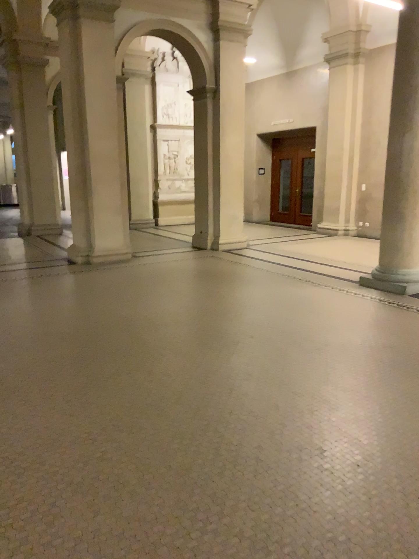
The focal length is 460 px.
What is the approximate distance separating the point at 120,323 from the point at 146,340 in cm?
59

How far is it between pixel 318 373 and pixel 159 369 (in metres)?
1.22

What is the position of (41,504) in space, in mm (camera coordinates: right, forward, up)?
(-774, 2150, -1069)

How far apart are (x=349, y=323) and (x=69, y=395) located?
2810 millimetres

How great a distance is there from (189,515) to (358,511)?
0.76m

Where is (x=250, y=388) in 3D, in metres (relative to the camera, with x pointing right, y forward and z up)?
(0.30, 3.29, -0.82)

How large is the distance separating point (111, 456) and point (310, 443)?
1.10 metres

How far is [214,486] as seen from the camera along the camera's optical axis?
7.45ft

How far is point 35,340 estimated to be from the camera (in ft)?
13.9

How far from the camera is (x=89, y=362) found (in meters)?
3.75

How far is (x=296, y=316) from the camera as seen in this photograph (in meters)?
4.88

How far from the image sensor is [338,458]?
8.13 feet

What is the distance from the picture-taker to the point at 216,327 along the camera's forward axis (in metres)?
4.56

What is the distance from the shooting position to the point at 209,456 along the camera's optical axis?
2.51m

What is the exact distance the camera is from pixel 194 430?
109 inches

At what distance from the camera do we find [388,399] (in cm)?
313

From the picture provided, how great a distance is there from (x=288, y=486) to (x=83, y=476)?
1.03 metres

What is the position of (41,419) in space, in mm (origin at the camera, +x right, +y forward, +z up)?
(-1042, 2896, -909)
